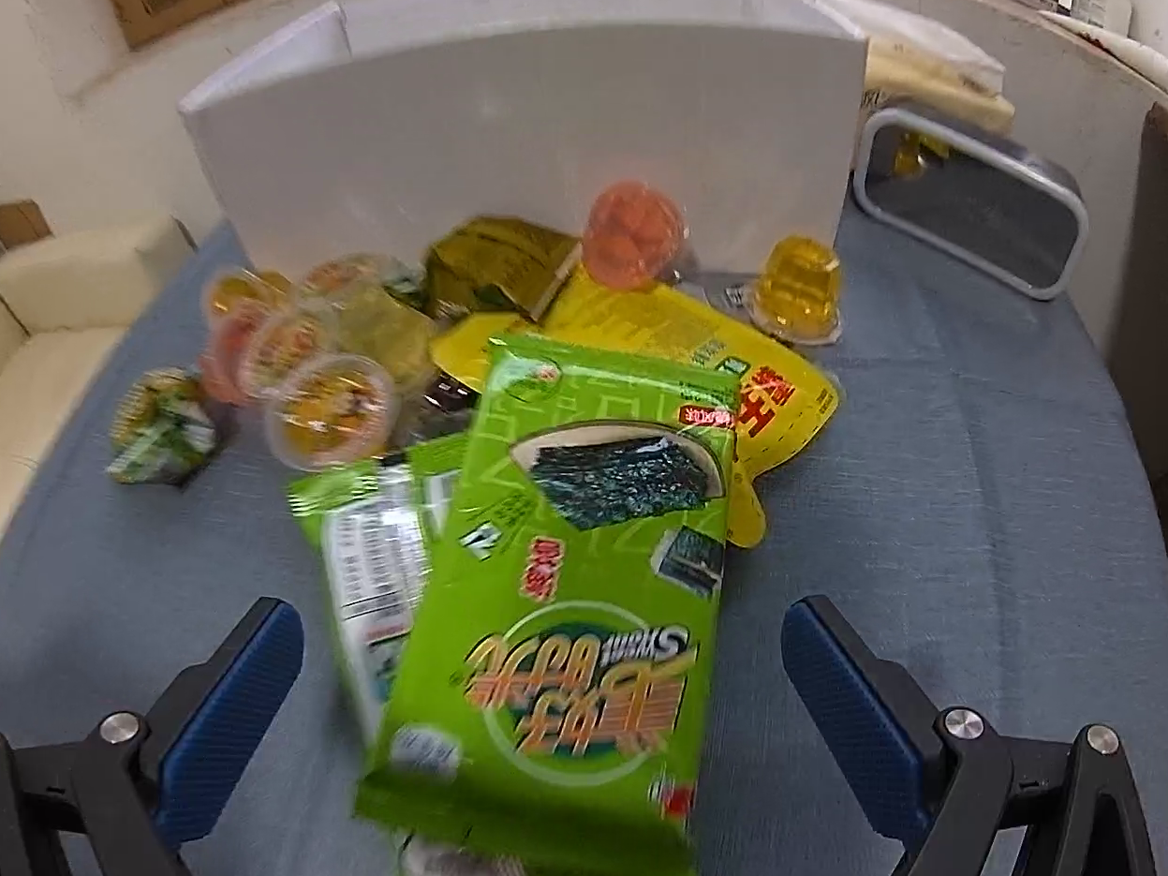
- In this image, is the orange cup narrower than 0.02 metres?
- No.
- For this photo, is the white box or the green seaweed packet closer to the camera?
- The green seaweed packet, I think.
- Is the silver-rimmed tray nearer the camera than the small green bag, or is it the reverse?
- The small green bag is nearer.
